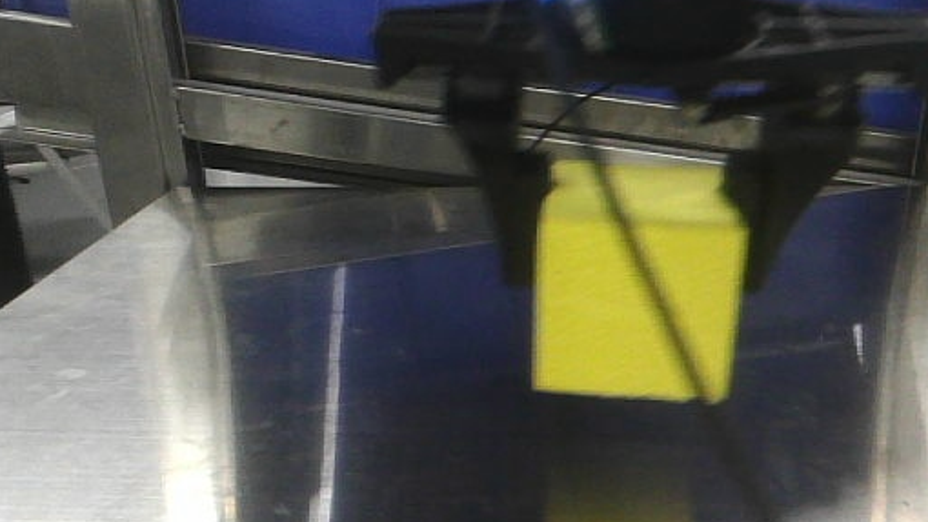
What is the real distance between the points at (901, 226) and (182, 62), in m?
0.585
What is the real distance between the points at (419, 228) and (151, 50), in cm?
23.6
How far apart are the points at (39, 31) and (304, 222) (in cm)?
26.2
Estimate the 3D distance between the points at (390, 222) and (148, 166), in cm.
19.0
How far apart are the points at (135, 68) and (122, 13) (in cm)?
3.8
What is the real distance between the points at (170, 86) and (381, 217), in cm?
18.4
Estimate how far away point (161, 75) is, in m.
0.669
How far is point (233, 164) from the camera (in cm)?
76.6
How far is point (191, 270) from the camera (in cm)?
72.2
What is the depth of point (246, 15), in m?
0.747
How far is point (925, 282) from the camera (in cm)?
69.9
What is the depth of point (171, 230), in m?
0.708
